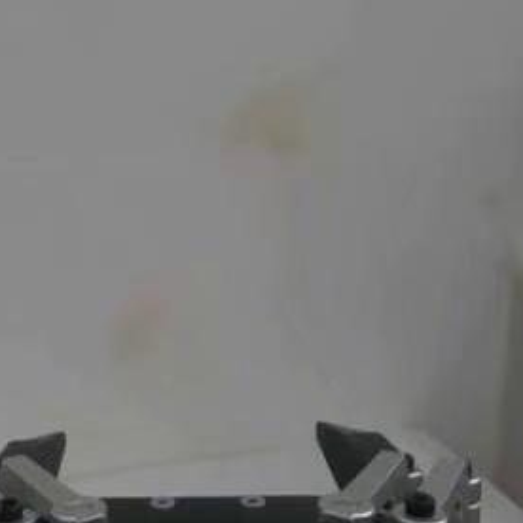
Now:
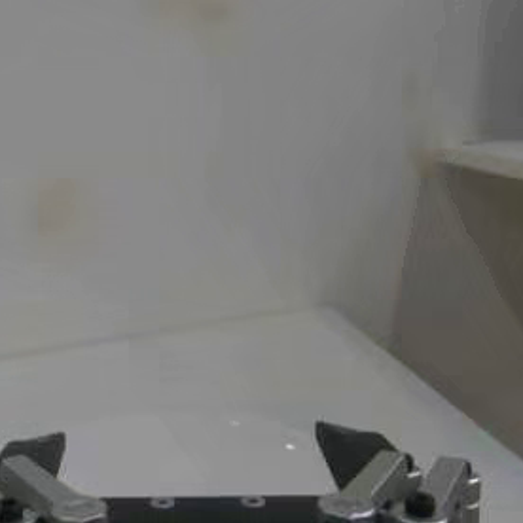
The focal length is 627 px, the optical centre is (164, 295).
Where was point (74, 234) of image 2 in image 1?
[156, 353]
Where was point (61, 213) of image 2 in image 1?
[144, 333]
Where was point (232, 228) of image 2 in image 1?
[313, 346]
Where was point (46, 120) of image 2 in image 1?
[130, 247]
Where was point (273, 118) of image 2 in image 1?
[350, 237]
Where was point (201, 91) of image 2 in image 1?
[277, 215]
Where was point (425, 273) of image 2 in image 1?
out of view
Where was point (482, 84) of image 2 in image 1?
out of view
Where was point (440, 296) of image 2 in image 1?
out of view
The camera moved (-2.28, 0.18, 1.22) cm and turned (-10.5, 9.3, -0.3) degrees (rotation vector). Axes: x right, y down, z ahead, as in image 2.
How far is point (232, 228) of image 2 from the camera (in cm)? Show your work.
Same point in image 1: (313, 346)
Lens distortion: small
Corrected for the turn = (313, 346) rotated by (10.5, -9.3, 0.3) degrees = (209, 231)
Parallax in x = 209 - 232 = -23 px
Pixels from centre = 209 - 164 = 45 px
Depth = (focal length * move right - pixels from centre * move ahead) / parallax = (627 * (-2.28) - 45 * 1.22) / (-23) = (-1429.56 - 54.9) / (-23) = -1484.46 / (-23) = 64.5 cm
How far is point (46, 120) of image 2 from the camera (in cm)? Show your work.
Same point in image 1: (130, 247)
Lens distortion: small
Corrected for the turn = (130, 247) rotated by (10.5, -9.3, 0.3) degrees = (24, 125)
Parallax in x = 24 - 46 = -22 px
Pixels from centre = 24 - 164 = -140 px
Depth = (focal length * move right - pixels from centre * move ahead) / parallax = (627 * (-2.28) - (-140) * 1.22) / (-22) = (-1429.56 - (-170.8)) / (-22) = -1258.76 / (-22) = 57.2 cm
